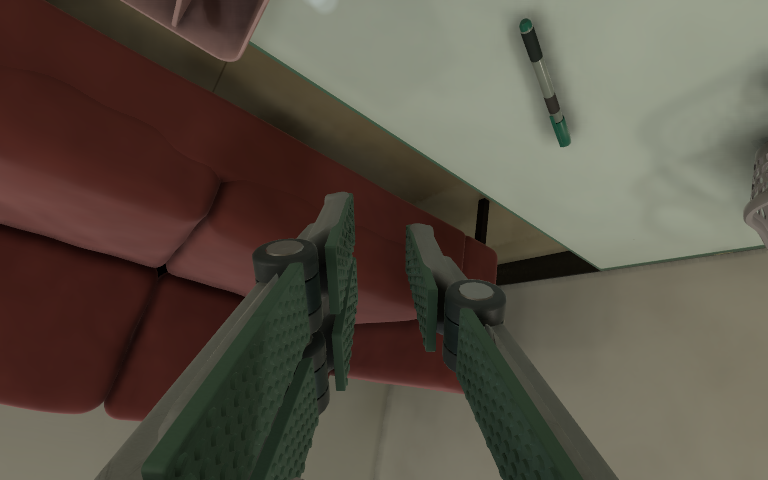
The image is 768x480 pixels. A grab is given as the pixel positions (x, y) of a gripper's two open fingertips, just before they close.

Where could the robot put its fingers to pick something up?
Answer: [[529, 90], [568, 79]]

